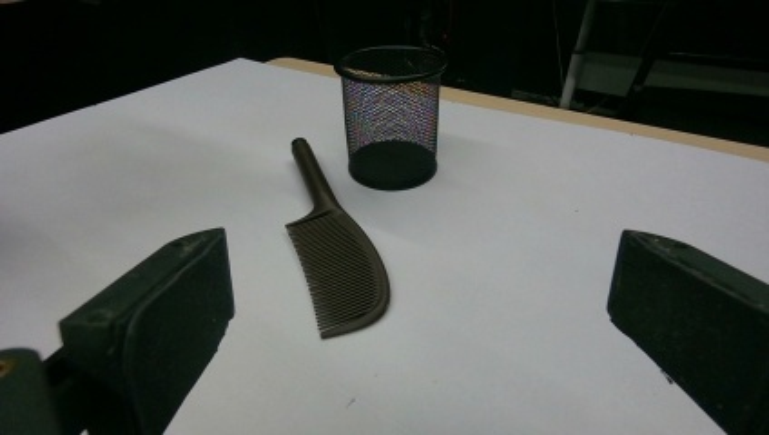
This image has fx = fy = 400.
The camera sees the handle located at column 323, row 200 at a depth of 31.1 centimeters.
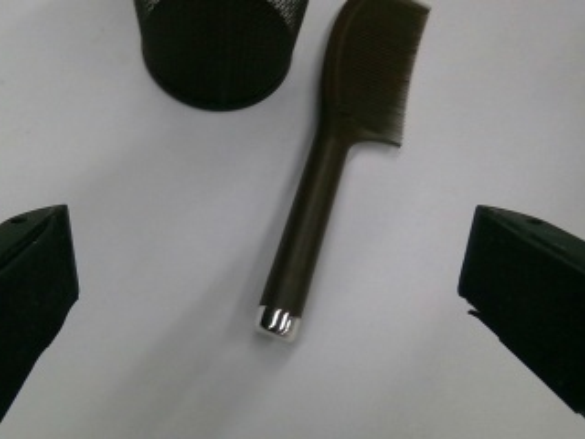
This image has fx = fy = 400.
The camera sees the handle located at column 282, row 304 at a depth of 16.4 centimeters.
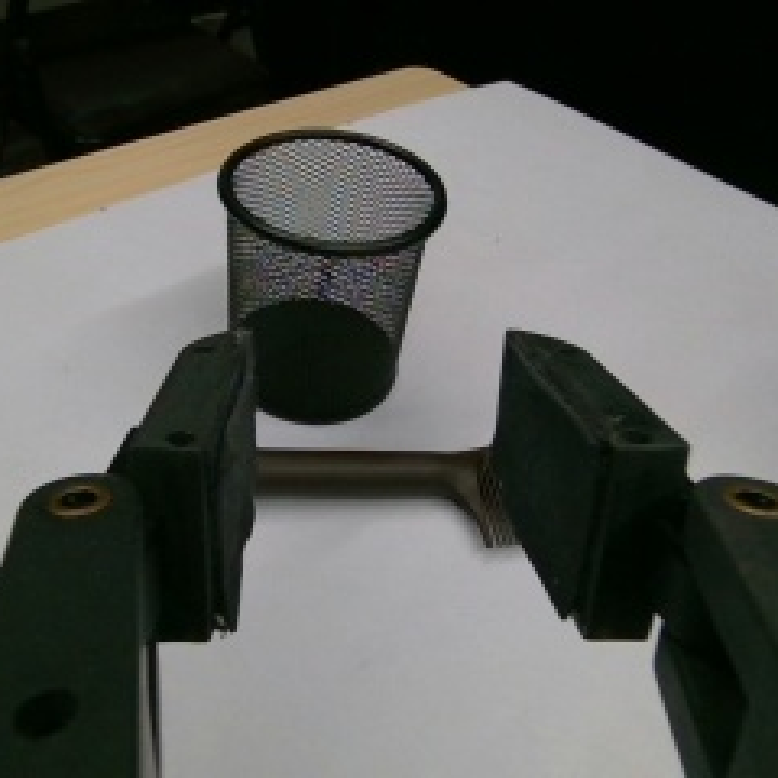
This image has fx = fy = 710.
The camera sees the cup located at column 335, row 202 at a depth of 32.6 centimeters.
